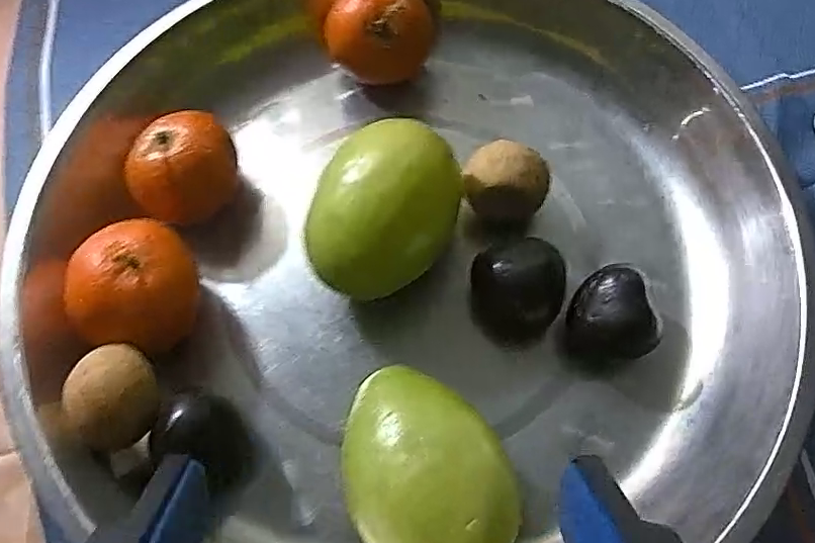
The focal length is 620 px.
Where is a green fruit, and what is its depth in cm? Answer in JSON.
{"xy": [430, 480], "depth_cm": 12.6}
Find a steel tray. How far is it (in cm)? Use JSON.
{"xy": [736, 177], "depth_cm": 16.6}
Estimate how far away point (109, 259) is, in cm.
15.3
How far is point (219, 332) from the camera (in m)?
0.180
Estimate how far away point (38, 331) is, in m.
0.155
